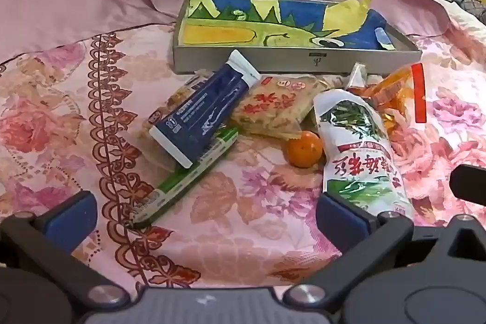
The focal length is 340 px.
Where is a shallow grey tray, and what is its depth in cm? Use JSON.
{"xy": [286, 60], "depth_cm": 42.4}
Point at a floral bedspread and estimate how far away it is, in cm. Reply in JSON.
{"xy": [20, 142], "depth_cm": 31.3}
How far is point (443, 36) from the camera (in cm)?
52.6
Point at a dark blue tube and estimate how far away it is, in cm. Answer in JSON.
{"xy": [205, 109], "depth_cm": 32.1}
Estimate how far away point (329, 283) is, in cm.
6.1
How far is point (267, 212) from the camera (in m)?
0.26
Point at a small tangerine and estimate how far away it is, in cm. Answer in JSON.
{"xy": [304, 149], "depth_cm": 30.4}
